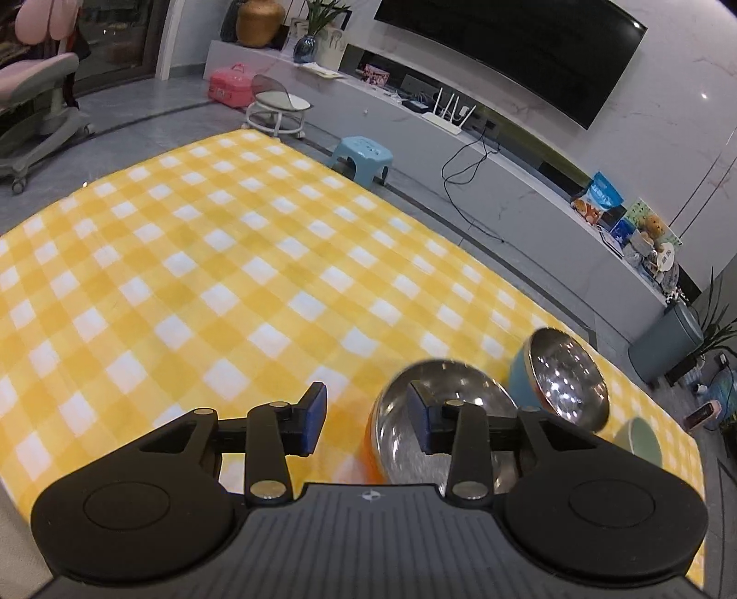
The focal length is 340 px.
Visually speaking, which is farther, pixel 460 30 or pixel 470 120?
pixel 470 120

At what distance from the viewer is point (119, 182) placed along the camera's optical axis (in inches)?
13.48

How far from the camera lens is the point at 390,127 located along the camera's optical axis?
150.4 centimetres

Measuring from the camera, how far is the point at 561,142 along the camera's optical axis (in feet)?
4.497

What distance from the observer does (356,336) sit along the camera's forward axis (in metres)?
0.326

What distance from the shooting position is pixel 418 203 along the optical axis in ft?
4.800

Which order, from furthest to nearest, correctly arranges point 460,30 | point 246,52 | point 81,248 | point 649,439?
1. point 246,52
2. point 460,30
3. point 649,439
4. point 81,248

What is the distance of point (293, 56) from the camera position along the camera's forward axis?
1.556 m

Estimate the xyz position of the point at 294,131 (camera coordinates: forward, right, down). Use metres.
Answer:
(1.398, -0.334, -0.805)

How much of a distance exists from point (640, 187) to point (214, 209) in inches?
73.37

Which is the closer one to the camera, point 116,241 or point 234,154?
point 116,241

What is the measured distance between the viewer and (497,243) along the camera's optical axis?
4.936 feet

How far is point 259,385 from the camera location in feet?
0.845

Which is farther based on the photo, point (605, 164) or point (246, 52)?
point (246, 52)

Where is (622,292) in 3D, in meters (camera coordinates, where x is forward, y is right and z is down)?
(1.361, 1.263, -0.076)

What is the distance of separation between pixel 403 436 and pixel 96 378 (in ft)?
0.778

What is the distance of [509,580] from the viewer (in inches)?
1.38

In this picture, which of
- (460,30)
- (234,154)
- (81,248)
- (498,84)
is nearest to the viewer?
(81,248)

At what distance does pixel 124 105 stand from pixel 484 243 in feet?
6.708

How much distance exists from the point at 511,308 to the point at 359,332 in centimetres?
24.8

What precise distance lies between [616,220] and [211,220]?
185.3cm

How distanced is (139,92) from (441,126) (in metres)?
1.798

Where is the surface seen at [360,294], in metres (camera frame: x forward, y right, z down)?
(0.366, -0.007, -0.015)
